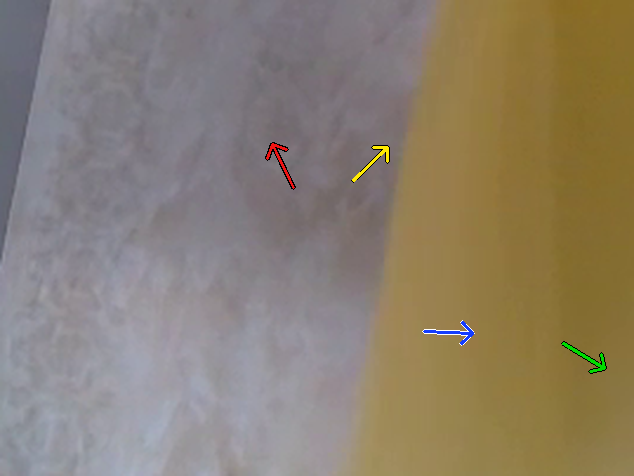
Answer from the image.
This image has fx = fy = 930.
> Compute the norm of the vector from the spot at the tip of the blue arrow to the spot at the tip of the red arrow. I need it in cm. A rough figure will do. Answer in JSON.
{"result_cm": 11}
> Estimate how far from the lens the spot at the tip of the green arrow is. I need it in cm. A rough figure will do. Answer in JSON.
{"result_cm": 14}
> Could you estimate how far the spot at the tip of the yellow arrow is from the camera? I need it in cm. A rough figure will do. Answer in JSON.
{"result_cm": 21}
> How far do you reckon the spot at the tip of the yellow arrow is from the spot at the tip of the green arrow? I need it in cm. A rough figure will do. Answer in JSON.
{"result_cm": 9}
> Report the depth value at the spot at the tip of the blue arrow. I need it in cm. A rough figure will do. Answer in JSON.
{"result_cm": 17}
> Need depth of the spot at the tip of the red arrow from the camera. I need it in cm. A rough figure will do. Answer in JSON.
{"result_cm": 27}
